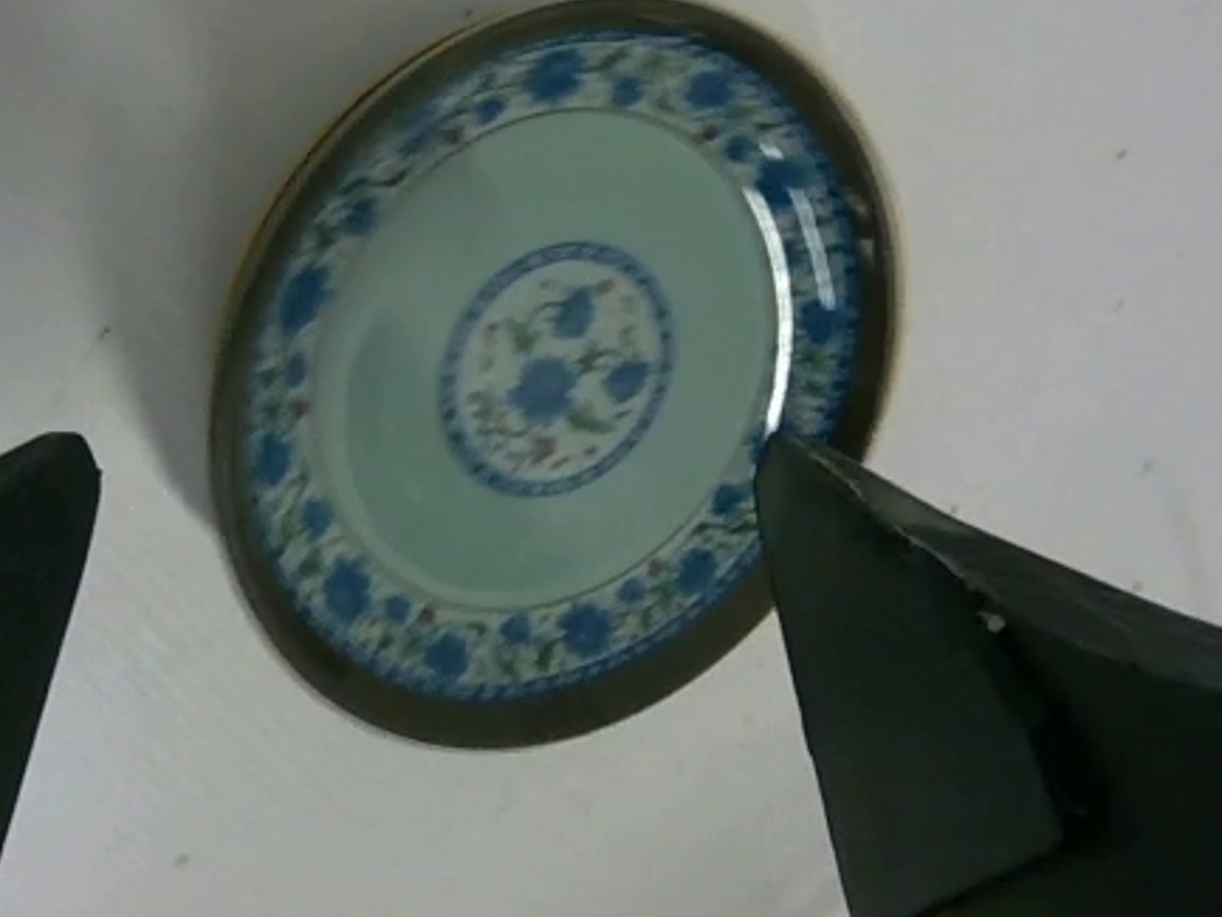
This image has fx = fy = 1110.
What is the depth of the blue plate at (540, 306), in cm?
20.8
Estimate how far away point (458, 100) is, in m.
0.188
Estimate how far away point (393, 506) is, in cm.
21.3
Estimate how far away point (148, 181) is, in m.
0.201
